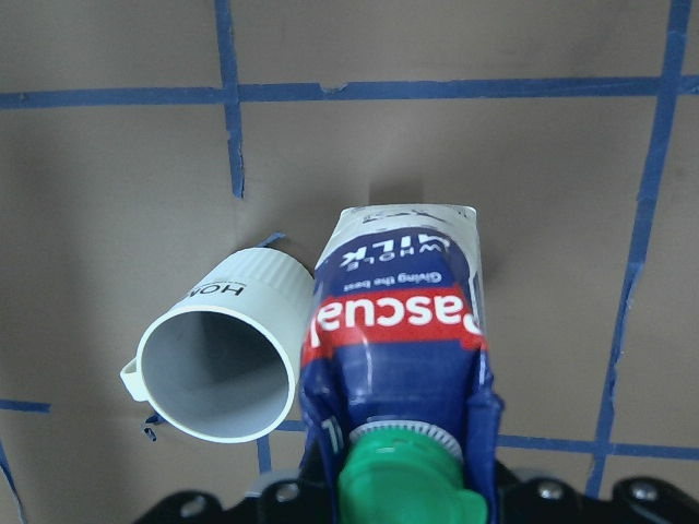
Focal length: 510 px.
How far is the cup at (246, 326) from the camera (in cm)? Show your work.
Real size ≈ 12.0 cm
Opposite edges: (178, 428), (292, 258)
Size in the image = sqrt((292 - 178)^2 + (428 - 258)^2) = 205 px
Depth = focal length * real size / size in the image = 510 * 12.0 / 205 = 29.9 cm
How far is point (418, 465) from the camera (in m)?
0.113
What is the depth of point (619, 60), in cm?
27.0
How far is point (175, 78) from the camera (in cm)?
30.6
